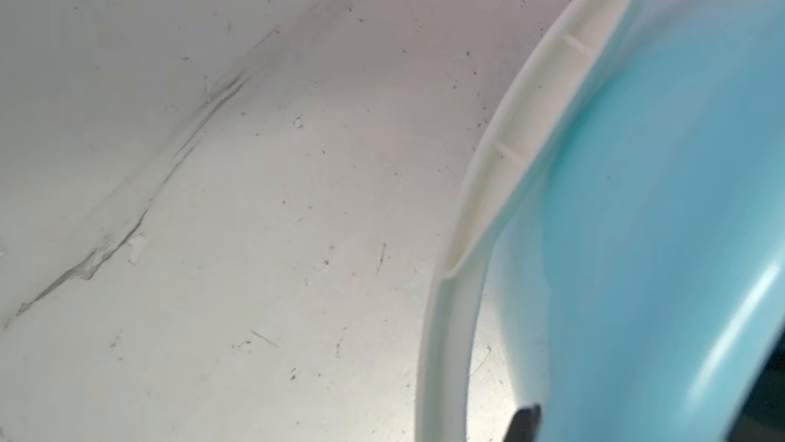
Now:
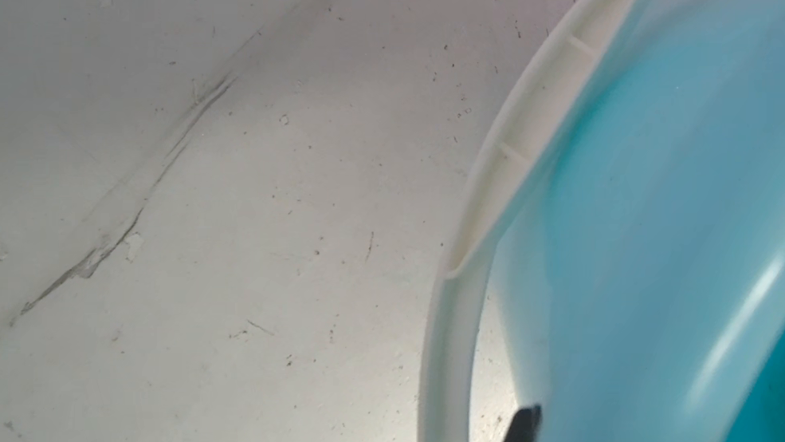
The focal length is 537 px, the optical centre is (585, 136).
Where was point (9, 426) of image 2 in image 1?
[0, 432]
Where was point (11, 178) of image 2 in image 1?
[13, 172]
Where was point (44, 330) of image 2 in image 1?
[40, 333]
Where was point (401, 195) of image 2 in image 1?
[415, 206]
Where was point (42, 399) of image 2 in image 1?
[35, 405]
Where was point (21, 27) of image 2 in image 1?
[29, 15]
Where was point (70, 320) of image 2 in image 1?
[67, 323]
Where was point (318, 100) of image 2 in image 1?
[334, 103]
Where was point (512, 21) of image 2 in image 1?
[537, 29]
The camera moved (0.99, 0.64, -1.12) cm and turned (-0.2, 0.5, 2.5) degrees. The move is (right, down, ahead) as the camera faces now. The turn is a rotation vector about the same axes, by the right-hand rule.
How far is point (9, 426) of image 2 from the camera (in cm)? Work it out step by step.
Match in image 1: (0, 432)
Lens distortion: small, but non-square pixels can throw off triangulation
Depth ≈ 21.4 cm
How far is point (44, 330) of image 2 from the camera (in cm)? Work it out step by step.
Match in image 1: (40, 333)
Lens distortion: small, but non-square pixels can throw off triangulation
Depth ≈ 21.9 cm
